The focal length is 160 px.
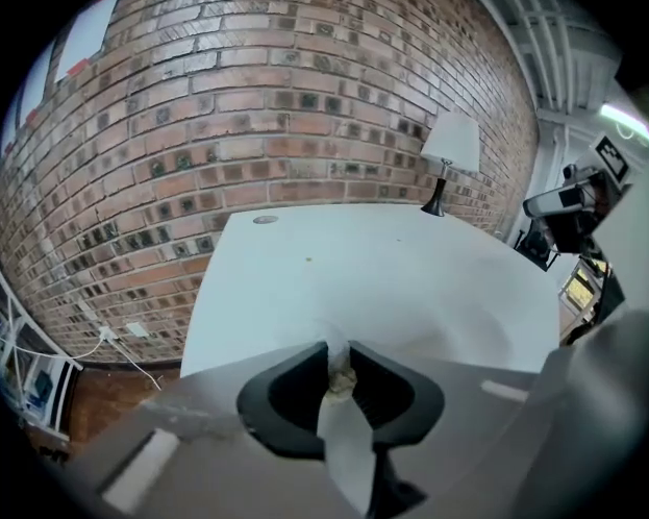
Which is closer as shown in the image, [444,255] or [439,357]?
[439,357]

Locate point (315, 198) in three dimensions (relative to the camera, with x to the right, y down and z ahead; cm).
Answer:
(-2.9, -18.7, 46.6)

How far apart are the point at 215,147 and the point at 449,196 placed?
3.305ft

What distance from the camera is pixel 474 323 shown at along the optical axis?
131 mm

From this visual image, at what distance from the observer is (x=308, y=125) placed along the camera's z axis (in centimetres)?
34.5

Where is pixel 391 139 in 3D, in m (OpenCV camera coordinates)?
(0.218, -0.406, 0.429)

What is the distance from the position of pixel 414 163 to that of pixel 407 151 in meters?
0.058

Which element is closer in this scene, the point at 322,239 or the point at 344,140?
the point at 322,239

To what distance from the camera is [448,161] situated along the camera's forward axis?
0.415m

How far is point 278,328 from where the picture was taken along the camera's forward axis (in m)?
0.133

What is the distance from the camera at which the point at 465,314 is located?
5.65 inches

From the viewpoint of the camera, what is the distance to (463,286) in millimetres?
185

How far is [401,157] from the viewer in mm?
479

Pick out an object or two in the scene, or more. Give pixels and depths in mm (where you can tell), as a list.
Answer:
- crumpled white tissue (341,378): 92 mm
- brick wall (254,104)
- table lamp (450,158): 350 mm
- white table (358,271): 208 mm

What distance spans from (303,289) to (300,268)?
3.9cm

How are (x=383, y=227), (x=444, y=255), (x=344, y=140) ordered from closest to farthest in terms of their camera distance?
(x=444, y=255), (x=383, y=227), (x=344, y=140)

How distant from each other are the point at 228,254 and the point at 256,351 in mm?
171

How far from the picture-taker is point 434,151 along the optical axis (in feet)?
1.242
